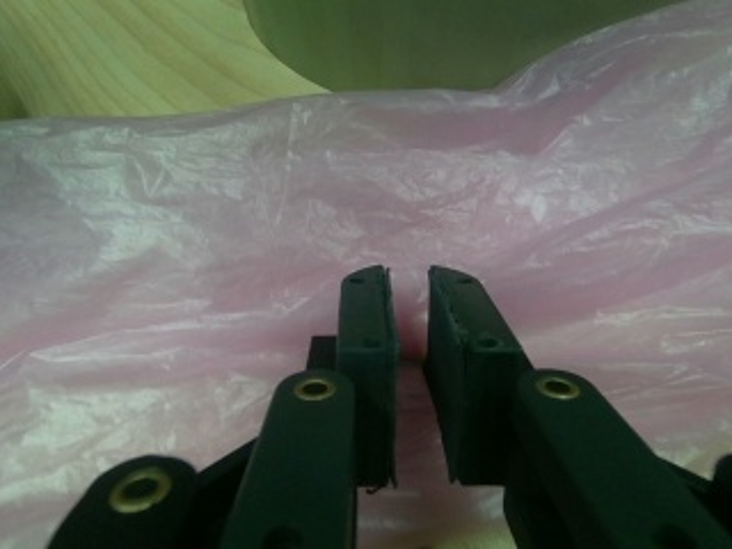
- Which of these two is further from the camera: pixel [573, 296], pixel [504, 179]?
- pixel [504, 179]
- I need to know which is nearer the camera, pixel [385, 396] or pixel [21, 229].
- pixel [385, 396]
- how far is it pixel [60, 110] to pixel [504, 179]
- 0.137 m
- Okay, pixel [60, 110] versus pixel [714, 200]: which one's closer to the camera?
- pixel [714, 200]
- What distance is there between pixel [573, 296] and pixel [21, 229]?
- 0.123 m
- need distance pixel [472, 149] to pixel [714, 200]
- 0.059 m
- Say whether pixel [472, 149] is located less than 0.2 m from the camera that shot this. (yes/no)
- yes
